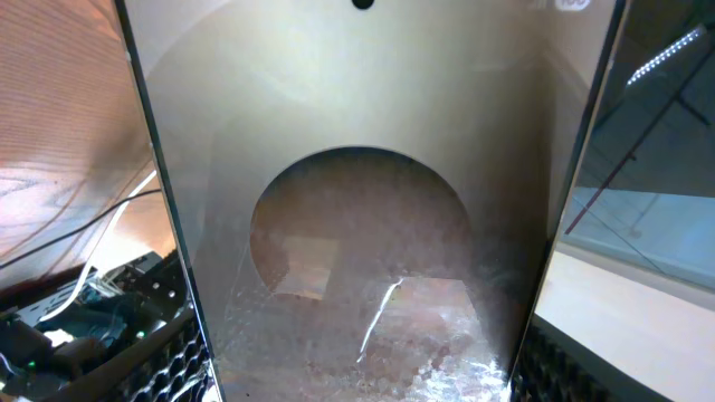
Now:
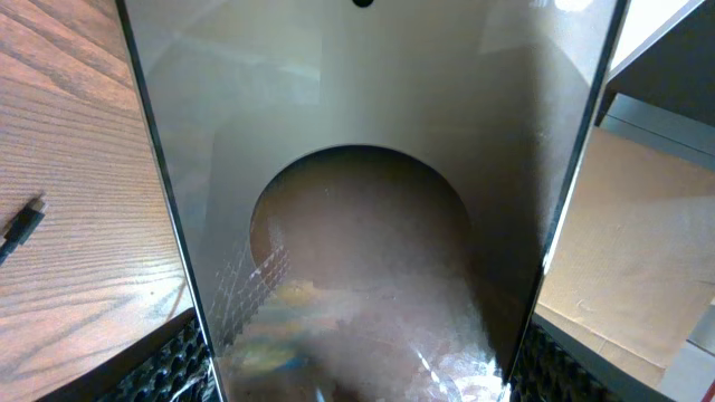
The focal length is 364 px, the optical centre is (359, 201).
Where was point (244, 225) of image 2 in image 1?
moved
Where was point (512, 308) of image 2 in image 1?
on the gripper
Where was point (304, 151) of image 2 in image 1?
moved
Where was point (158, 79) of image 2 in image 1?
moved
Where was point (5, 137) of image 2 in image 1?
out of view
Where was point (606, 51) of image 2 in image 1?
on the gripper
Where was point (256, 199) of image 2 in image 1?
moved
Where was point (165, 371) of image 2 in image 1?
on the gripper
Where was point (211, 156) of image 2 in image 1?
moved
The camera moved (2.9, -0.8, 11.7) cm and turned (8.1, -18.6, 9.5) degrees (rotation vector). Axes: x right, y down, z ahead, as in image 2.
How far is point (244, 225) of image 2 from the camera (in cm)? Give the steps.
Same point in image 1: it moved, so can't triangulate
Estimated depth ≈ 8.0 cm
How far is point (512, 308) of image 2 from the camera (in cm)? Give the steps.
Same point in image 1: it moves with the camera, so can't triangulate
Estimated depth ≈ 8.5 cm
